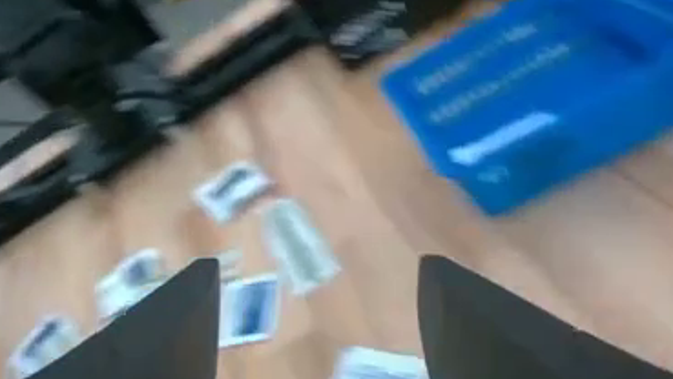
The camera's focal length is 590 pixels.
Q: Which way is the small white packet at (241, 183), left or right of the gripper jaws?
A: left
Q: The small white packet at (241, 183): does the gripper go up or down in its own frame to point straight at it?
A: down
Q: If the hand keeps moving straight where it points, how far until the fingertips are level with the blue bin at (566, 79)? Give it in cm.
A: 27.5
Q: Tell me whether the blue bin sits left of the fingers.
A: No
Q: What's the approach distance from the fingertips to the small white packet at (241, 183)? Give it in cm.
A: 35.1
